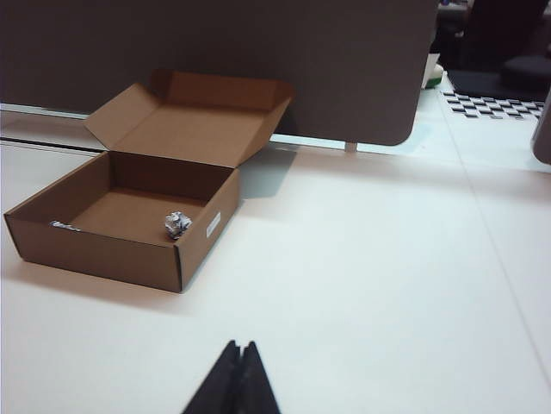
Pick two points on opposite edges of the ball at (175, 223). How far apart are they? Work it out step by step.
Real size ≈ 3.0 cm
Edges: (167, 231), (185, 215)
Size in pixels = √((185 - 167)² + (231 - 215)²) = 24 px
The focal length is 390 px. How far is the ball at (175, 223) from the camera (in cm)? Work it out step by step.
Depth = focal length · real size / size in pixels = 390 · 3.0 / 24 = 48.8 cm
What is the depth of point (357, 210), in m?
0.571
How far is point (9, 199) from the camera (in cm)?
56.6
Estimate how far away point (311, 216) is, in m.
0.551
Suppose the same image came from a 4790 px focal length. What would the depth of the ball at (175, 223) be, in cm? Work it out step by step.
Depth = focal length · real size / size in pixels = 4790 · 3.0 / 24 = 598.8 cm
